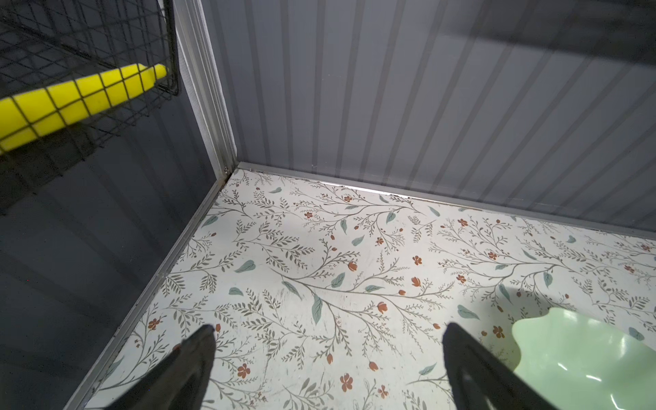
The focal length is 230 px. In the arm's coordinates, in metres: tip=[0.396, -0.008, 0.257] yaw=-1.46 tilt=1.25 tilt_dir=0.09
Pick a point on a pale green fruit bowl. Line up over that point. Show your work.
Pale green fruit bowl: at (586, 366)
Where the gripper would land: (312, 409)
Offset right in the image ≈ 0.358 m
Offset up in the image ≈ 0.038 m
Image right, in the arm's axes = (cos(yaw), sin(yaw)) = (cos(-1.46), sin(-1.46)) = (0.111, -0.994)
Image up, in the arm's axes = (-sin(yaw), cos(yaw)) = (0.994, 0.111)
Move = offset right × image right + offset up × image up = 0.358 × (0.111, -0.994) + 0.038 × (0.994, 0.111) = (0.078, -0.352) m
Target = tip + move = (0.396, -0.008) + (0.078, -0.352) = (0.474, -0.360) m
Length of the move = √(0.078² + (-0.352)²) = 0.361 m
Lined up before moving (within 0.02 m)? 0.361 ≥ 0.02, so no
